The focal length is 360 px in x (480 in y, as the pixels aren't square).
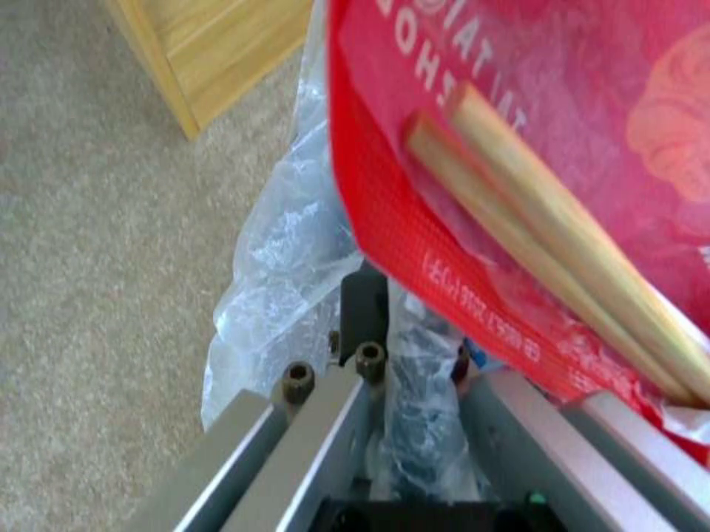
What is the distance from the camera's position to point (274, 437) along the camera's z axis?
8.5 centimetres

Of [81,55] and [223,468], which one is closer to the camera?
[223,468]

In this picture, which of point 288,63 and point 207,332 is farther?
point 288,63

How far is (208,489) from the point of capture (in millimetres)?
67

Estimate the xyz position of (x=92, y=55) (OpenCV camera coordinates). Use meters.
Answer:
(-0.336, -0.208, 0.460)

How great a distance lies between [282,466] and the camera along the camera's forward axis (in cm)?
7.2

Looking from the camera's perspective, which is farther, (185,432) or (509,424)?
(185,432)

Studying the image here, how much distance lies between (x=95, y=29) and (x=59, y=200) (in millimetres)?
190

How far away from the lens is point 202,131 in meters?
0.434

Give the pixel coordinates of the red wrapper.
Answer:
(584, 133)

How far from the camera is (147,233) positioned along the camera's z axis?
0.397 meters

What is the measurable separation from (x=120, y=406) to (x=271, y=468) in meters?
0.357

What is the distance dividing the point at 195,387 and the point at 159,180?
188 mm

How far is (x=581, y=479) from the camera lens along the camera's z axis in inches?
2.53

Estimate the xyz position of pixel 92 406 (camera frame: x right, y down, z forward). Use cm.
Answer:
(-25.6, 10.2, 34.9)

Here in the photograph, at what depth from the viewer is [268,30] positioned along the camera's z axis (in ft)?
1.381

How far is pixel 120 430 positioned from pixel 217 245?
16.4 cm

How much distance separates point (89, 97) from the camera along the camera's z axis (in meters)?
0.444
